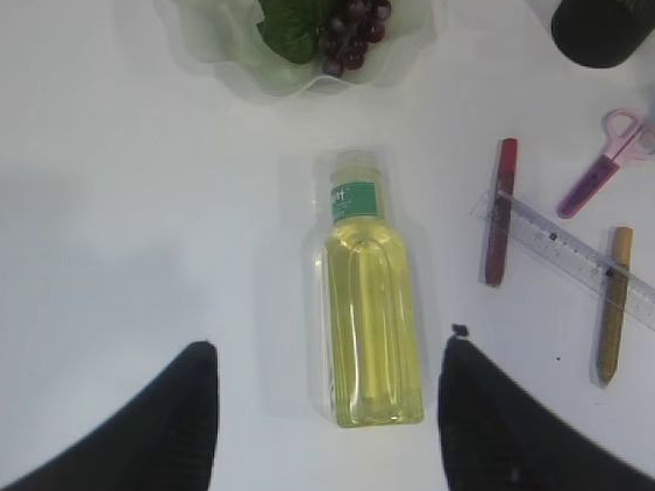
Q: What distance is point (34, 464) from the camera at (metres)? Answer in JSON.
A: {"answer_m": 0.412}
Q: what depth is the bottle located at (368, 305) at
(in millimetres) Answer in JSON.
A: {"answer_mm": 410}
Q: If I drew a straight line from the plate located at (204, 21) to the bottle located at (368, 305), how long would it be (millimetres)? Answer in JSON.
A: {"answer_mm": 279}
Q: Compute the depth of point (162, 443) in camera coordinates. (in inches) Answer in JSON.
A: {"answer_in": 3.3}
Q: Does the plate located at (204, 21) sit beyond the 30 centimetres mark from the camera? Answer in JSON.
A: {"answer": true}
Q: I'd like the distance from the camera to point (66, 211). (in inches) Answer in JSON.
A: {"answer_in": 18.3}
